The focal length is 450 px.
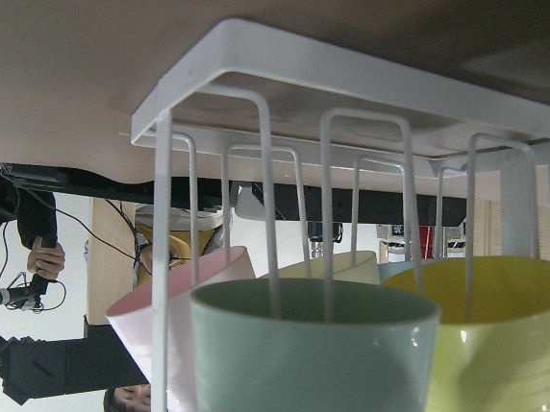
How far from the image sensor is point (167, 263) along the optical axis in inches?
6.68

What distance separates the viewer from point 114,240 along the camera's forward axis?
103.7 centimetres

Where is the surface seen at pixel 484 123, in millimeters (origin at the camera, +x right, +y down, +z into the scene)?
(81, -32, 173)

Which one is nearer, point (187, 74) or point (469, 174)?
point (187, 74)

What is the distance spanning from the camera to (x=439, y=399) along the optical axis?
6.08 inches

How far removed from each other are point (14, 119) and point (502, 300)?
0.880ft

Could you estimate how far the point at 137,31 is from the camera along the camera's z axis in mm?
135

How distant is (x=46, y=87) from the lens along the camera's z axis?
0.192 metres

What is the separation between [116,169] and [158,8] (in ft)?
1.064

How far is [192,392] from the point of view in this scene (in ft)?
0.648

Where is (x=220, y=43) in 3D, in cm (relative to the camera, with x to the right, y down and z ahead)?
(-1.5, -4.5, 12.5)

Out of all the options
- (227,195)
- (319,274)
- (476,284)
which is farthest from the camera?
(319,274)

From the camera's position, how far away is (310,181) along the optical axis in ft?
1.724

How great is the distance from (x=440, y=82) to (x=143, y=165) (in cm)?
29.1

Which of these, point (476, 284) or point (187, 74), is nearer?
point (187, 74)

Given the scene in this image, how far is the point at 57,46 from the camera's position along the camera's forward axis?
0.148 m

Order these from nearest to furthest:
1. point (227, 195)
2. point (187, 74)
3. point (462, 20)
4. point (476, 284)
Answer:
point (462, 20) < point (187, 74) < point (476, 284) < point (227, 195)

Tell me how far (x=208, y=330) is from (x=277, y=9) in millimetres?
87

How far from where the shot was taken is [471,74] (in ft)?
0.529

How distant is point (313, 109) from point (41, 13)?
0.385ft

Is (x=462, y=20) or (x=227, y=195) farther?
(x=227, y=195)

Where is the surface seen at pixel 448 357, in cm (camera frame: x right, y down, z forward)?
(5.8, 5.1, 14.8)

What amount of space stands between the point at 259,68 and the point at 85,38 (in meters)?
0.058
